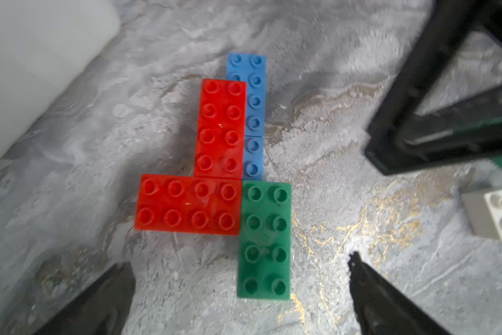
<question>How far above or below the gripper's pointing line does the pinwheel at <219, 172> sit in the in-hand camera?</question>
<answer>up 0.8 cm</answer>
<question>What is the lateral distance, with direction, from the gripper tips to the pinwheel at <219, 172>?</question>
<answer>left 1.4 cm</answer>
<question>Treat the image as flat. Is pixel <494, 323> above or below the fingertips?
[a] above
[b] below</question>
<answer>[b] below</answer>
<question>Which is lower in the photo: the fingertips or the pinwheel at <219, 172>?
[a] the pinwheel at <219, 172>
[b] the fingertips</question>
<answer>[b] the fingertips</answer>
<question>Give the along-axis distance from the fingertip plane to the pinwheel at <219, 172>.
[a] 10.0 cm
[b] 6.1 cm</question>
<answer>[b] 6.1 cm</answer>
